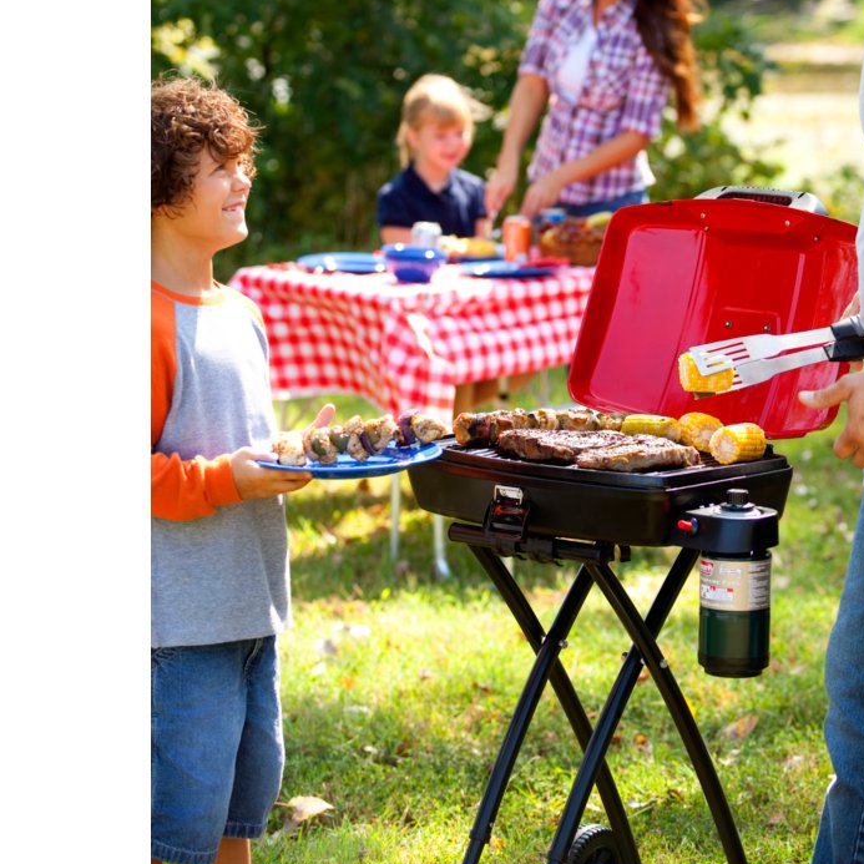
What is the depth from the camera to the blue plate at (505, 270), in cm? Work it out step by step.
Opposite edges: (458, 266), (563, 268)
Real size parallel to the image plane ≈ 32.7 cm
Size in the image = sqrt((563 - 458)^2 + (268 - 266)^2) = 105 px
Focal length ≈ 1680 px
Distance from the camera = focal length * real size / size in the image = 1680 * 32.7 / 105 = 523.2 cm
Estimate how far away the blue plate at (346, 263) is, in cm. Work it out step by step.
Opposite edges: (296, 262), (385, 262)
Real size parallel to the image plane ≈ 28.8 cm
Size in the image = 385 - 296 = 89 px
Distance from the camera = focal length * real size / size in the image = 1680 * 28.8 / 89 = 543.6 cm
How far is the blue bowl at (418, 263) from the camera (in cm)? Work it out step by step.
Opposite edges: (384, 257), (446, 257)
Real size parallel to the image plane ≈ 19.1 cm
Size in the image = 446 - 384 = 62 px
Distance from the camera = focal length * real size / size in the image = 1680 * 19.1 / 62 = 517.5 cm
